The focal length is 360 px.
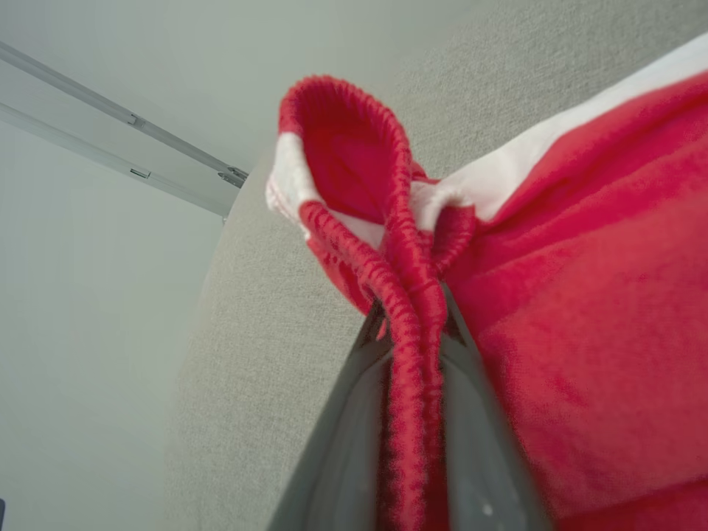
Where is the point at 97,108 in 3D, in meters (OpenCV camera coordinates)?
(-0.669, -0.413, 1.006)

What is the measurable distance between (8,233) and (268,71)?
56.9cm

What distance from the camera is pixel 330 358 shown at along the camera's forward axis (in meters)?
0.236

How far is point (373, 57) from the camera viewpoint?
25.53 inches

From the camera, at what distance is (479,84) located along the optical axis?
9.23 inches

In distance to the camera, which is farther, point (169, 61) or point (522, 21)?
point (169, 61)

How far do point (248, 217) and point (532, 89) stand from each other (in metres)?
0.372

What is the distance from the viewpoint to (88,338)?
767 millimetres

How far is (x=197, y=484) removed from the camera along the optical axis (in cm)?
33.0

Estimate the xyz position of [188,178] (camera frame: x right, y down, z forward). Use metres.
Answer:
(-0.487, -0.257, 1.130)

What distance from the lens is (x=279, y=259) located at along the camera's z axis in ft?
1.153

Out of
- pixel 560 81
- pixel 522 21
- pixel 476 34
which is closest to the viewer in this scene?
pixel 560 81

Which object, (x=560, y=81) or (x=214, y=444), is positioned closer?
(x=560, y=81)

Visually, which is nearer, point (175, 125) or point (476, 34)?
point (476, 34)

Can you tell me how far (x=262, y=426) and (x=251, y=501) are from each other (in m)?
0.048

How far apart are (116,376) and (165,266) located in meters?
0.247

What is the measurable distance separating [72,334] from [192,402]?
0.508 m

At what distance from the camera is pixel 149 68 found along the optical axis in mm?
851

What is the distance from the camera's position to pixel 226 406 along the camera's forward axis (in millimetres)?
329

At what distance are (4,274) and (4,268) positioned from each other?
0.040ft

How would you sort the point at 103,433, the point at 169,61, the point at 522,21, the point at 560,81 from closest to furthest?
the point at 560,81, the point at 522,21, the point at 103,433, the point at 169,61

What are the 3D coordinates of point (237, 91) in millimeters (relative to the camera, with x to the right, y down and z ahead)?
(-260, -393, 843)

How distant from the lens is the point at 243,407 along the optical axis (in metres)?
0.305
